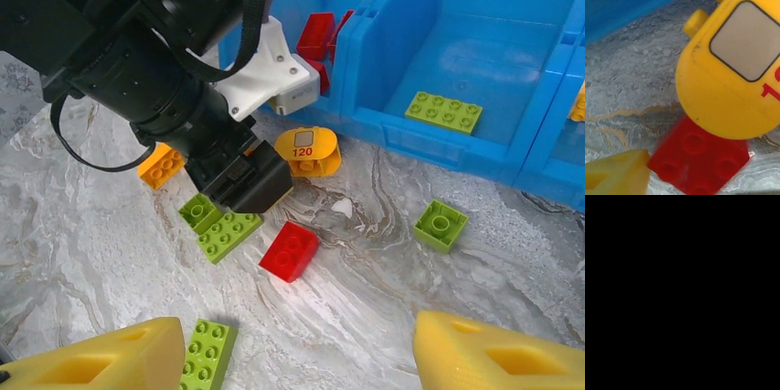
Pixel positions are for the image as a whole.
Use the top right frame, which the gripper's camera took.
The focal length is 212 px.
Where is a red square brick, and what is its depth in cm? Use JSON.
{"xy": [699, 165], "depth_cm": 8.4}
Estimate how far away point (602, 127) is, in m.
0.103
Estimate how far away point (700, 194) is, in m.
0.087
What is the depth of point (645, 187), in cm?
8.9
